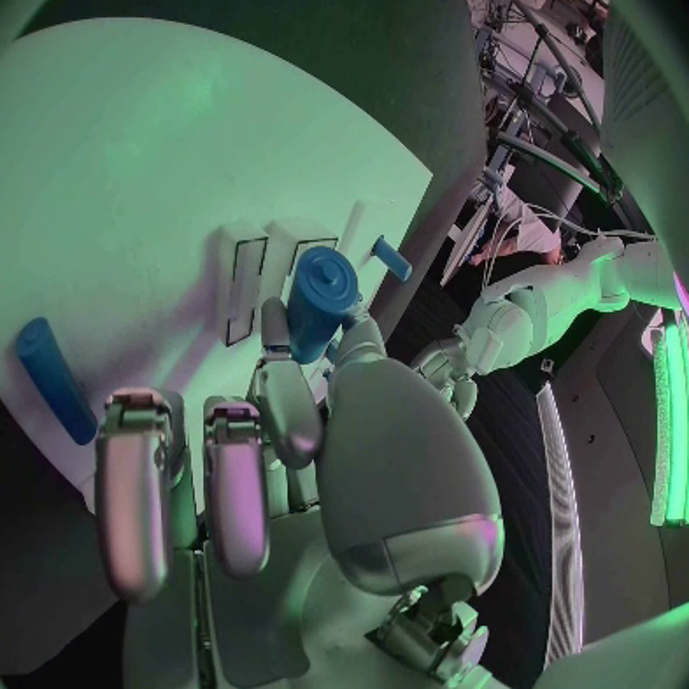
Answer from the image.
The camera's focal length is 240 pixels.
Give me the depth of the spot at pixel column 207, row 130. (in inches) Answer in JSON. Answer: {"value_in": 2.6}
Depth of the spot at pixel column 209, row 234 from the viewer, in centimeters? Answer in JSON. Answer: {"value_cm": 9.2}
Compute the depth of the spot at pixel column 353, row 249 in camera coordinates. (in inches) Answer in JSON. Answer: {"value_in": 8.1}
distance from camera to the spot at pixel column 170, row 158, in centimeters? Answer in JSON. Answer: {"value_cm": 6.1}
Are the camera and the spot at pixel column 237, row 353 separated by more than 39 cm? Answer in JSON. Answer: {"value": false}
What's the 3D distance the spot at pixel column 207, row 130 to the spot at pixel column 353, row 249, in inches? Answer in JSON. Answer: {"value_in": 6.0}
